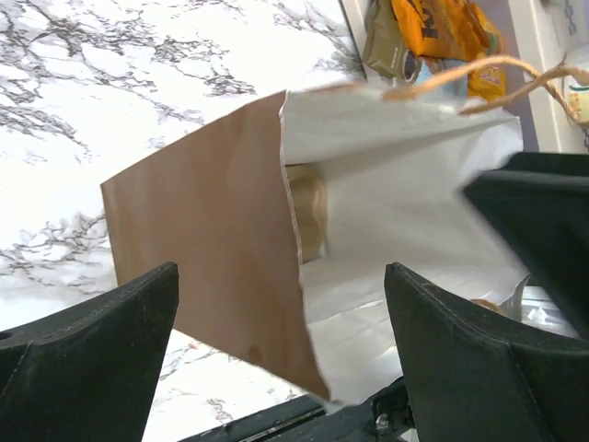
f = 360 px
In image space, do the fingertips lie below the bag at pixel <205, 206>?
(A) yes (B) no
(A)
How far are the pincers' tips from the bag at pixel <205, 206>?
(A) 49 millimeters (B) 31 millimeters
(A)
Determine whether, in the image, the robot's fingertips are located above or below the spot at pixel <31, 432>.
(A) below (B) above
(B)
